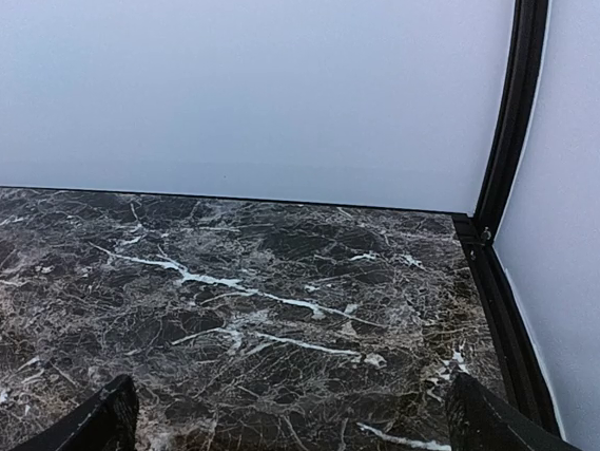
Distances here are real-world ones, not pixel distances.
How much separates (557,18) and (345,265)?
35.3 cm

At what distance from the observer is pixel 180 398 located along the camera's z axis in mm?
227

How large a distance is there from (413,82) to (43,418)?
481 millimetres

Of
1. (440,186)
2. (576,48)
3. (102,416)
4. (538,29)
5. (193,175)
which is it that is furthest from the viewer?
(193,175)

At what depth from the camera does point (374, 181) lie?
1.498 ft

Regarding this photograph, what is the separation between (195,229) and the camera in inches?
15.71

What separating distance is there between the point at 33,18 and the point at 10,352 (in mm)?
451

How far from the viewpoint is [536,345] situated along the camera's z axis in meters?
0.31

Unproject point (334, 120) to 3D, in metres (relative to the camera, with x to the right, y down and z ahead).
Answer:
(0.042, -0.124, 0.418)

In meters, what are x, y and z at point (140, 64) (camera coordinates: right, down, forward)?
(-0.202, -0.204, 0.399)

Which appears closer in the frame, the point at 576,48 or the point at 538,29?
the point at 576,48

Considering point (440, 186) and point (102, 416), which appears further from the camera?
point (440, 186)

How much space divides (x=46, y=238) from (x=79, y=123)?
0.18 meters

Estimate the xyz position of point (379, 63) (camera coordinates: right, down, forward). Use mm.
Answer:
(90, -181, 373)

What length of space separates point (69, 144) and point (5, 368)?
14.59 inches

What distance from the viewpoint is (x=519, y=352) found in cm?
26.6

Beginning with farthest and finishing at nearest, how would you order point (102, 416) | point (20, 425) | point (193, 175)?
point (193, 175) > point (20, 425) > point (102, 416)

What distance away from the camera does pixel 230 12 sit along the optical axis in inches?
14.01

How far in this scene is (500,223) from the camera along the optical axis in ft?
1.44

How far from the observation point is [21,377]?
0.22 meters

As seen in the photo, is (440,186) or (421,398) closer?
(421,398)

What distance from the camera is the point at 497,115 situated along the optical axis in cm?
38.6
